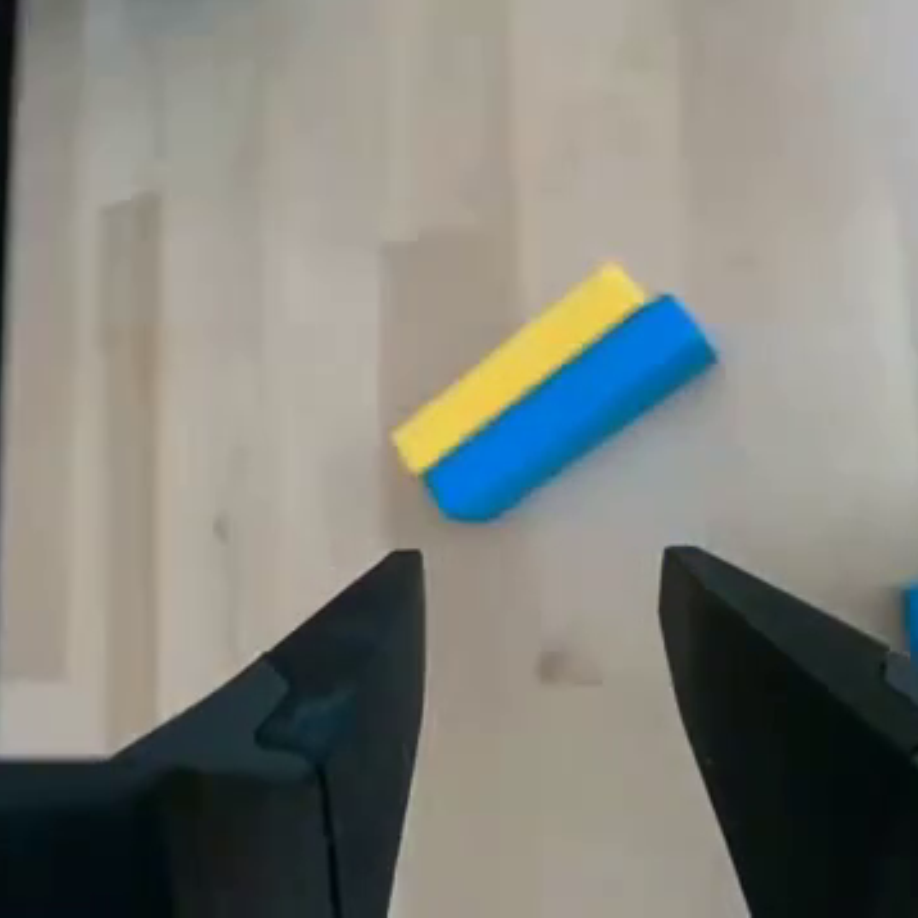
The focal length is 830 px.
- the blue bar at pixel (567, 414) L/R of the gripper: Right.
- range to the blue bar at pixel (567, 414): 7.7 inches.
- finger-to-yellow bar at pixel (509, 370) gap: 4.1 inches.
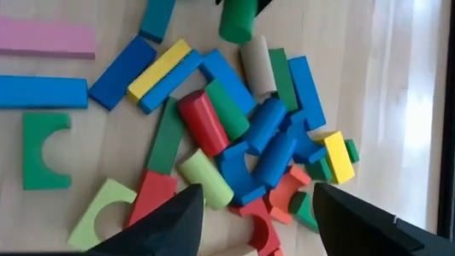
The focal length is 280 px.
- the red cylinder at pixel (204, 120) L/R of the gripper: Left.
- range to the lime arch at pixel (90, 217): 8.9 inches.
